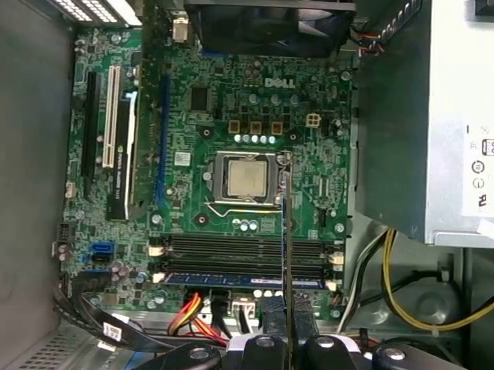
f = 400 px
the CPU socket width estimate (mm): 54
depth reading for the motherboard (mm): 343
